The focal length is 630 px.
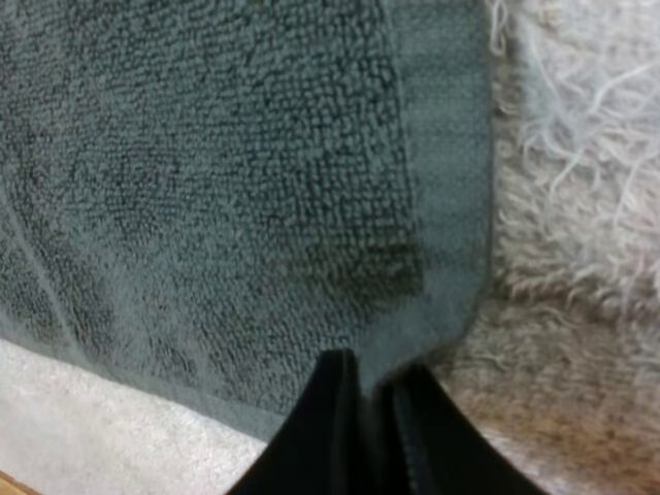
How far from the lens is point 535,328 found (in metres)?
0.108

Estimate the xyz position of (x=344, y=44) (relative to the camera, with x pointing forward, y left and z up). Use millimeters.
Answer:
(119, -1, 40)

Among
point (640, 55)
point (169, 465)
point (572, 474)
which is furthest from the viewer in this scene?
point (169, 465)

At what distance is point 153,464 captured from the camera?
0.219m

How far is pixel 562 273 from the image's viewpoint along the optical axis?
0.101 m

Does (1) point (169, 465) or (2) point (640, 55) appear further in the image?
(1) point (169, 465)

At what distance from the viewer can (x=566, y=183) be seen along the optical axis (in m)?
0.095

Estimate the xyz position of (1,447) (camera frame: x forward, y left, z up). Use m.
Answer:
(0.317, 0.169, -0.095)

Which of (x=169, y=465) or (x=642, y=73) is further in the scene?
(x=169, y=465)

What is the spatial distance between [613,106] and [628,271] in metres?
0.025

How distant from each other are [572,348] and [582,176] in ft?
0.098

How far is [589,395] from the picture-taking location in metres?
0.107

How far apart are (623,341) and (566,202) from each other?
24mm

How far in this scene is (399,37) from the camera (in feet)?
0.371

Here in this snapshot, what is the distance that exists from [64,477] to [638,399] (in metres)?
0.255

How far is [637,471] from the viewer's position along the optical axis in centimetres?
10.7

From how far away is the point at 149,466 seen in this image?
0.222 metres

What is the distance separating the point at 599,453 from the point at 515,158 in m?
0.053

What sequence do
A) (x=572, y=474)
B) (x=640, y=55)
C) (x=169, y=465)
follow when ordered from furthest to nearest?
(x=169, y=465)
(x=572, y=474)
(x=640, y=55)

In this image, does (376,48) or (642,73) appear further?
(376,48)

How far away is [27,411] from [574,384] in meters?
0.246

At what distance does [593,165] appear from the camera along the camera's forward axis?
9.2 cm

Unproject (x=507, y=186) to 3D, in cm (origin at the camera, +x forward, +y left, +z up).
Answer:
(11.0, -3.0, 1.2)
